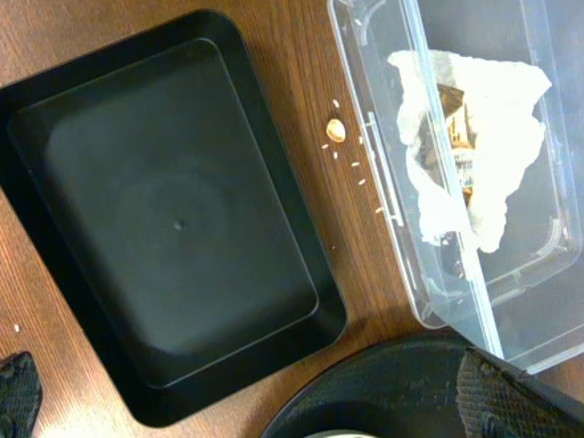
Along the optical axis, the spot at [396, 377] is offset behind the spot at [398, 69] by 10.2 cm.
Along the optical axis, the spot at [486, 120] is offset behind the spot at [158, 43] by 8.0 cm.
Along the optical axis, the spot at [390, 296] is offset behind the spot at [445, 206] by 8.0 cm.
Measured point to point, the spot at [398, 69] and the spot at [81, 339] are 32.1 cm apart.
Taking depth into account, the spot at [158, 43] and the spot at [390, 296] are 29.5 cm apart.
From where the picture was taken, the spot at [81, 339] is about 33.1 cm away.
Between the spot at [486, 120] and the spot at [445, 206], the distance is 10.6 cm.
